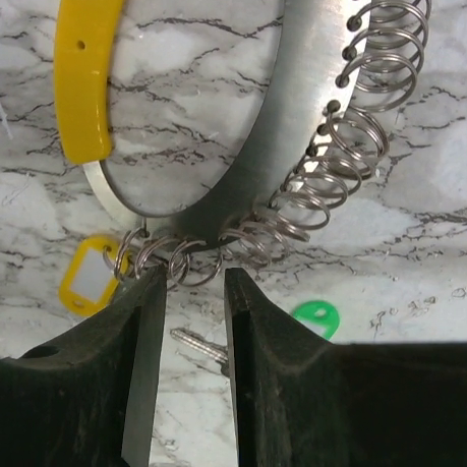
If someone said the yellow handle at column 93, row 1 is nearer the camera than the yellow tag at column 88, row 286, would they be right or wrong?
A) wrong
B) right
B
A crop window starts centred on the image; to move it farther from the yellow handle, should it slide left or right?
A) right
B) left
A
